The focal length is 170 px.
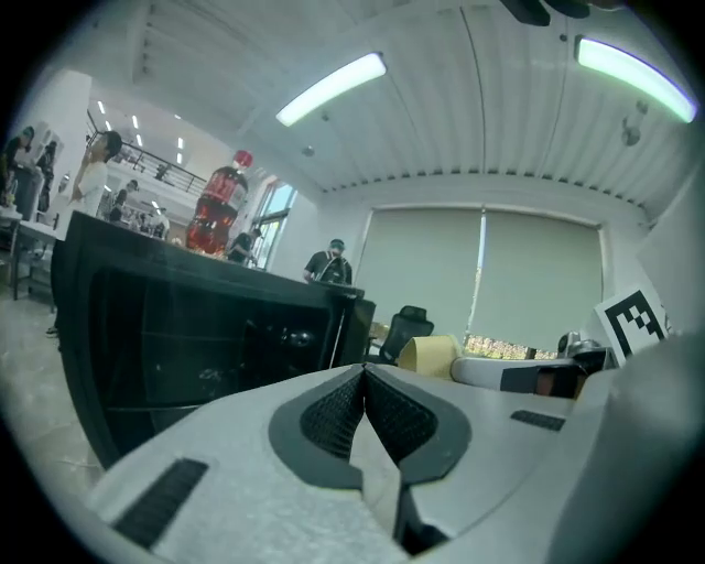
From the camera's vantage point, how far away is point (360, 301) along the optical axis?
29.3 cm

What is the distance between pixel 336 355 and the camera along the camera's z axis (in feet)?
0.984

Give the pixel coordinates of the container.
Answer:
[432, 355]

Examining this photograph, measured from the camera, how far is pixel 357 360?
0.303 m

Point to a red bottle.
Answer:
(218, 209)

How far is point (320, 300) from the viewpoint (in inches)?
10.65

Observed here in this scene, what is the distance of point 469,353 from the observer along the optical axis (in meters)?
1.670

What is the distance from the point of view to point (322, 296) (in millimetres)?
275

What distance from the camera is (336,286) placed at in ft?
0.980

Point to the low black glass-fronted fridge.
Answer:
(198,342)
